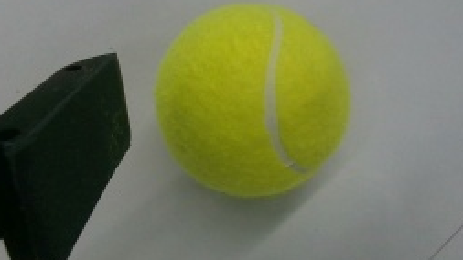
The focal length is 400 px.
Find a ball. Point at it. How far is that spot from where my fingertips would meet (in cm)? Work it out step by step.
Where the fingertips would meet: at (293, 91), depth ≈ 10.8 cm
Ball: at (253, 99), depth ≈ 10.9 cm
Ahead = object depth - fingertip depth = 10.9 - 10.8 = 0.1 cm
Right of the fingertips ≈ -1.1 cm
Down from the fingertips ≈ 0.2 cm
Straight-line distance = √(ahead² + right² + down²) = √(0.1² + (-1.1)² + 0.2²) = 1.1 cm
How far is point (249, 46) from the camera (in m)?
0.112
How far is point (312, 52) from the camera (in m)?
0.118
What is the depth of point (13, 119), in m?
0.068
